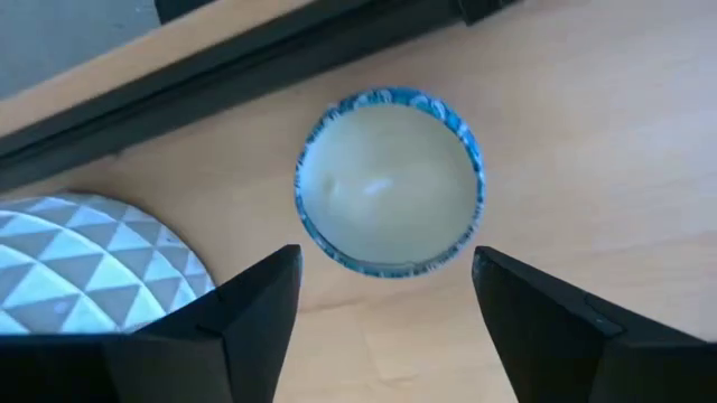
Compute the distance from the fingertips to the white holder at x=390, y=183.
1.0in

